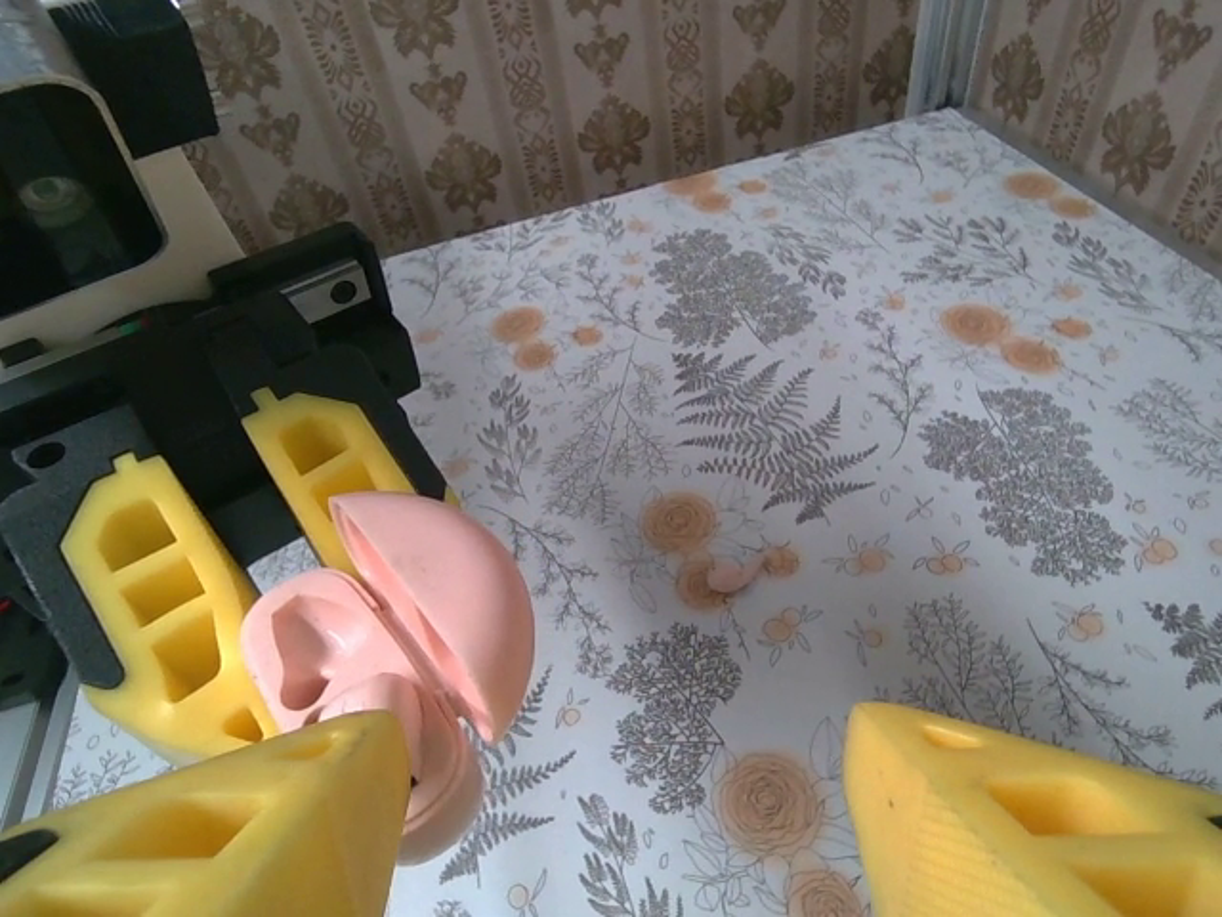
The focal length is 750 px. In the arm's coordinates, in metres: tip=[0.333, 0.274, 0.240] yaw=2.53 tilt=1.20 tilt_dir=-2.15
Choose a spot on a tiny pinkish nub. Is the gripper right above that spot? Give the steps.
Tiny pinkish nub: at (732, 572)
Spot straight below the gripper: below the picture
Gap right in the picture ≈ 0.033 m
Gap up in the picture ≈ 0.171 m
Picture right, in the arm's axes = (cos(yaw), sin(yaw)) = (cos(2.53), sin(2.53)) = (-0.819, 0.574)
Picture up, in the arm's axes = (-sin(yaw), cos(yaw)) = (-0.574, -0.819)
Move = gap right × picture right + gap up × picture up = 0.033 × (-0.819, 0.574) + 0.171 × (-0.574, -0.819) = (-0.125, -0.121) m
Target = tip + move = (0.333, 0.274) + (-0.125, -0.121) = (0.208, 0.153) m
Length of the move = √((-0.125)² + (-0.121)²) = 0.174 m
Lined up (within 0.02 m)? 0.174 ≥ 0.02, so no
